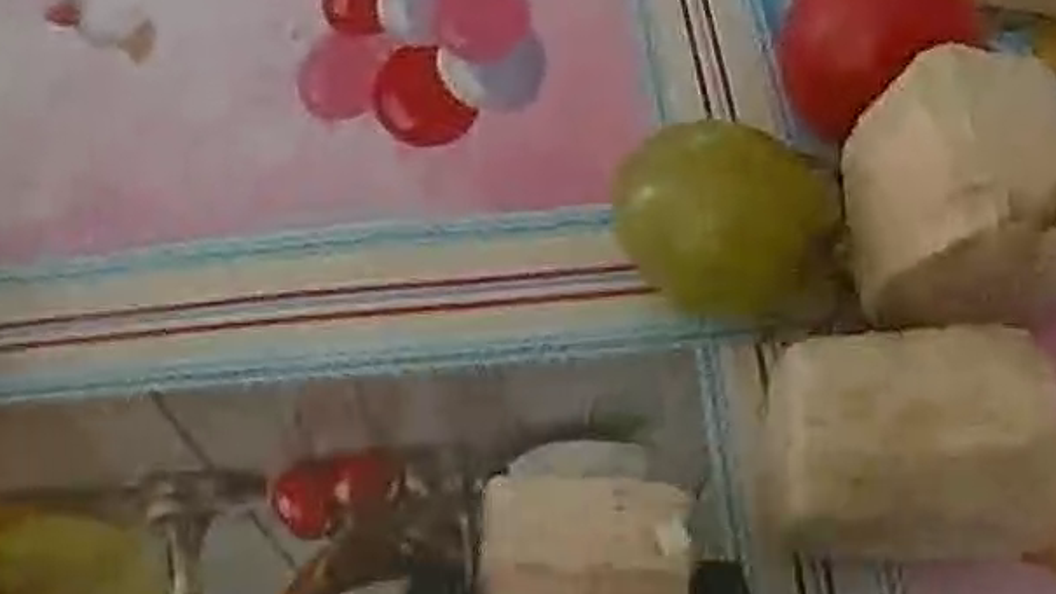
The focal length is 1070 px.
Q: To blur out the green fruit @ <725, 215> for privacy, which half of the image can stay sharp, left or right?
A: left
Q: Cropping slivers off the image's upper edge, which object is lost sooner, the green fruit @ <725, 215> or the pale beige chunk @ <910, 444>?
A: the green fruit
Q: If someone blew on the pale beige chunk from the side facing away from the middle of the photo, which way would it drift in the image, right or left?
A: left
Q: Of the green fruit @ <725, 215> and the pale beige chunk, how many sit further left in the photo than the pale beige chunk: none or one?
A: one
